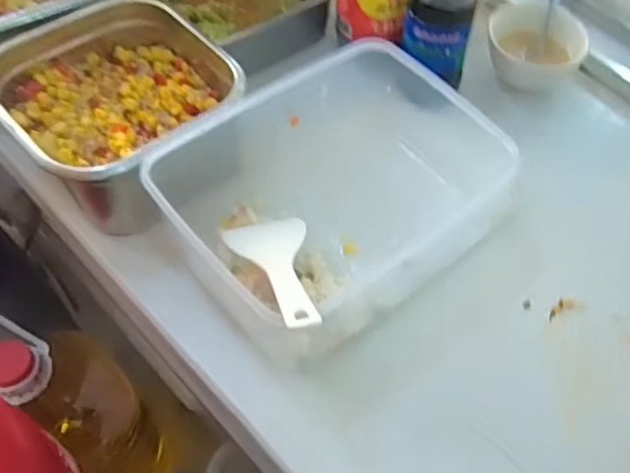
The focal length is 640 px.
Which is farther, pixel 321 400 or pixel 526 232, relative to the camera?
pixel 526 232

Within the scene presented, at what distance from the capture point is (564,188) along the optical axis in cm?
63.2

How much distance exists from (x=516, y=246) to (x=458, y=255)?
0.211 ft

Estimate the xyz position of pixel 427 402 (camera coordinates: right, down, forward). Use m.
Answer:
(0.091, 0.134, 0.497)

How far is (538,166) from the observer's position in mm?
652

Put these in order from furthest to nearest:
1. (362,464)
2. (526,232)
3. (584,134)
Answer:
(584,134)
(526,232)
(362,464)

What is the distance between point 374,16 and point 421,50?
66 mm

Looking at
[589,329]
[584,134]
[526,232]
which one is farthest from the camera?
[584,134]

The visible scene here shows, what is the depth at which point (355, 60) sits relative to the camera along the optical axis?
0.597 m

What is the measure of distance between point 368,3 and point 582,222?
307 mm

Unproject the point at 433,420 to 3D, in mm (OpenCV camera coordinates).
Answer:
(95, 146, 491)

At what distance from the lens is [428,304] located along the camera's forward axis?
538mm

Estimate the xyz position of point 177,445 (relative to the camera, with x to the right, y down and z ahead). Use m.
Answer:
(-0.269, 0.416, 1.277)

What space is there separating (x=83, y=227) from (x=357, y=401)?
29.5 cm

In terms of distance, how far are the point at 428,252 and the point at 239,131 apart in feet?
0.695

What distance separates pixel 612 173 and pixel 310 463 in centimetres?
41.7

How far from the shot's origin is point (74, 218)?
602 mm

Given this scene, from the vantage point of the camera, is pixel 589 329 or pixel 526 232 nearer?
pixel 589 329

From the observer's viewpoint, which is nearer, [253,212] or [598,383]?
[598,383]

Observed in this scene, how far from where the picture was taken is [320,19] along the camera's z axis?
739 millimetres

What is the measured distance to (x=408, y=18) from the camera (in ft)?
2.101

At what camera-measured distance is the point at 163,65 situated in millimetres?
653

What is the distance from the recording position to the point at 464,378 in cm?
50.9
